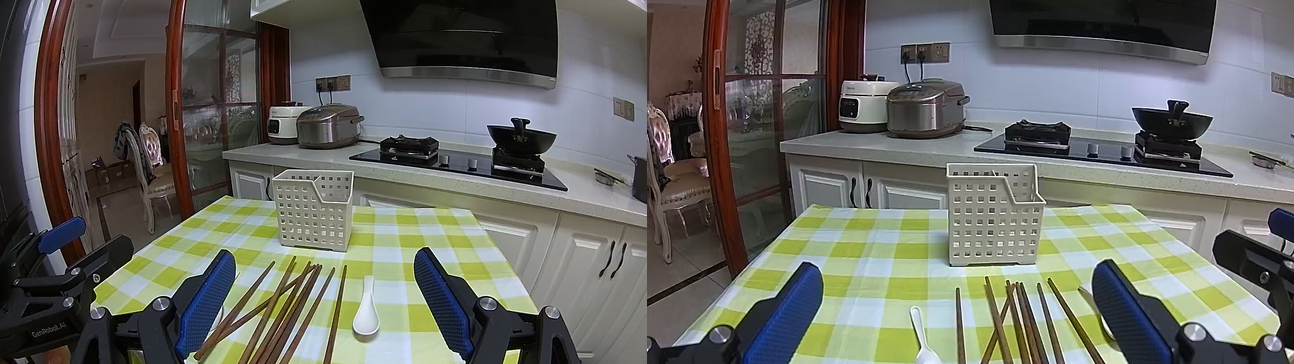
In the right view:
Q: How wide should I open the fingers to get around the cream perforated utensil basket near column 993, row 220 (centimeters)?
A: 14.4 centimeters
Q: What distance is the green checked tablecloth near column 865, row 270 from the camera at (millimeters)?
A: 477 millimeters
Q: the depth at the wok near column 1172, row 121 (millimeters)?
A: 828 millimeters
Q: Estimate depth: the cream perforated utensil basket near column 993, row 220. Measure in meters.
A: 0.478 meters
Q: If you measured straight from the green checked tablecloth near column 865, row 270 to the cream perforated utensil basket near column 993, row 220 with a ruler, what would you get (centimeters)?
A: 21.4 centimeters
